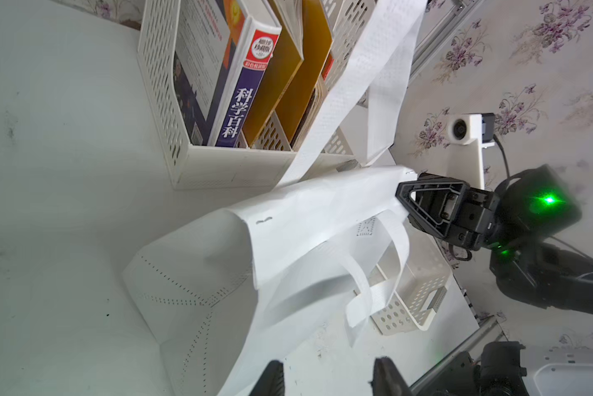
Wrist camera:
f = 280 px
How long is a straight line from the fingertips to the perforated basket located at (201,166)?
14.0 in
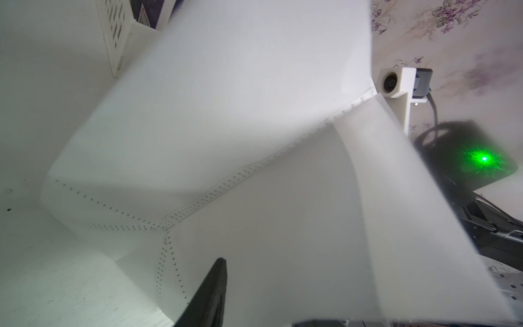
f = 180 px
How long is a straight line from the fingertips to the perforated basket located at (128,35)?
10.1 in
